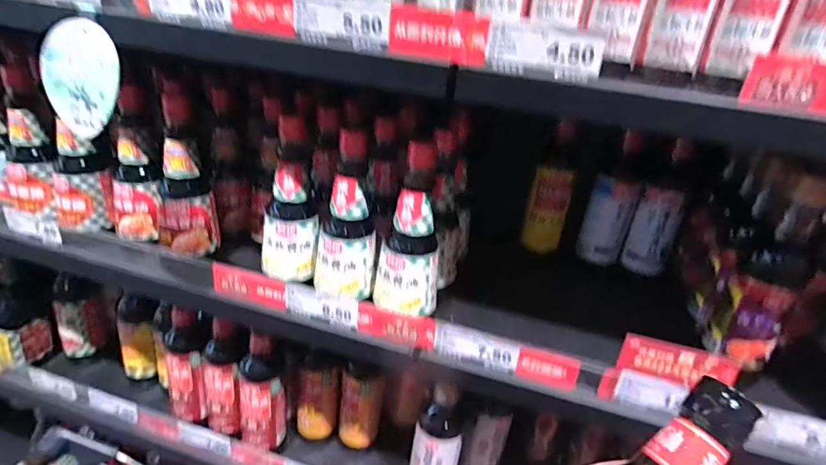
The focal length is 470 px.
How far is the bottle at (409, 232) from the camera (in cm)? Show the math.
Edges: (427, 141), (402, 314)
Physical size: about 19.4 cm
Apparent size = sqrt((427 - 402)^2 + (314 - 141)^2) = 175 px
Depth = focal length * physical size / apparent size = 470 * 19.4 / 175 = 52.1 cm
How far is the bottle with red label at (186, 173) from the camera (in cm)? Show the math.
Edges: (186, 95), (185, 254)
Physical size: about 19.4 cm
Apparent size = sqrt((186 - 185)^2 + (254 - 95)^2) = 159 px
Depth = focal length * physical size / apparent size = 470 * 19.4 / 159 = 57.3 cm
